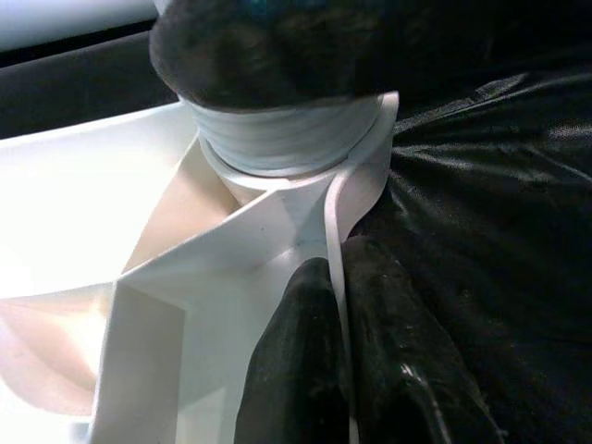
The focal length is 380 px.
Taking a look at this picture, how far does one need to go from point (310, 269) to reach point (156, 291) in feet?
0.186

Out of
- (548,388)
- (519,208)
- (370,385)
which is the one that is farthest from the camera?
(519,208)

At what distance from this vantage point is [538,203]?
0.108 metres

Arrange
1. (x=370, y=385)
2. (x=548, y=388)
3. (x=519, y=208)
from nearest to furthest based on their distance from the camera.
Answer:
(x=370, y=385), (x=548, y=388), (x=519, y=208)

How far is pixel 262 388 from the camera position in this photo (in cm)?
6.0

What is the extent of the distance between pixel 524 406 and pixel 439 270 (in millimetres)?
36

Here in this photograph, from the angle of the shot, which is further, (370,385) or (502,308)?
(502,308)

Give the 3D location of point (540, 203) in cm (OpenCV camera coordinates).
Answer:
(6.9, -0.5, 10.8)

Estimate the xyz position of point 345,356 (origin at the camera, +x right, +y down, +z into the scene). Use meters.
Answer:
(0.008, 0.025, 0.069)

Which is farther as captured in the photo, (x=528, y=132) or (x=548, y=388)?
(x=528, y=132)

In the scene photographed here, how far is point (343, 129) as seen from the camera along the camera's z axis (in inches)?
3.46

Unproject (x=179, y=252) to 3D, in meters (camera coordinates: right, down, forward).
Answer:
(-0.033, 0.008, 0.102)

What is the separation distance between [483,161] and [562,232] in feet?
0.100

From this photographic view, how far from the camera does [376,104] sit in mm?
92

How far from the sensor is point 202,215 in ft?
0.422

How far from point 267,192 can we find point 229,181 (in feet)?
0.042

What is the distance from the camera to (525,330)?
0.296 ft

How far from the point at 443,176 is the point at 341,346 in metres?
0.072

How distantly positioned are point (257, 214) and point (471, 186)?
0.065 metres

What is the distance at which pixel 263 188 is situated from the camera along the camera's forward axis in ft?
0.316

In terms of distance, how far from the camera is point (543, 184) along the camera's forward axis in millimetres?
110

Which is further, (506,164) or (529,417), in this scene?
(506,164)

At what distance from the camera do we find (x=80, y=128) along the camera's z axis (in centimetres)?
12.9
